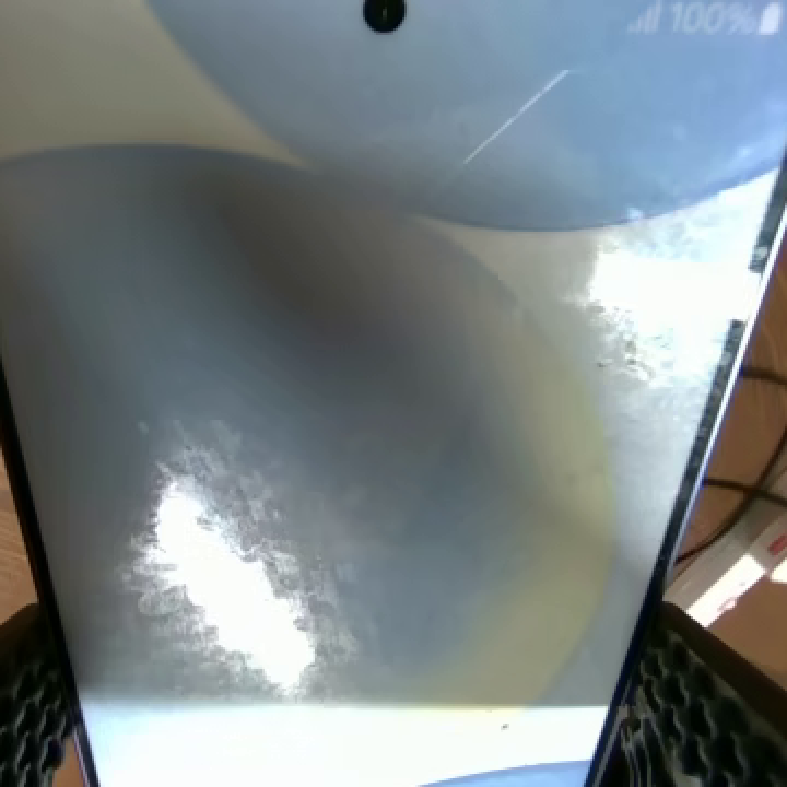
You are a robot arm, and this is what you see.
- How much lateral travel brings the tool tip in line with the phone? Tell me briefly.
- Just about 4 mm to the right.
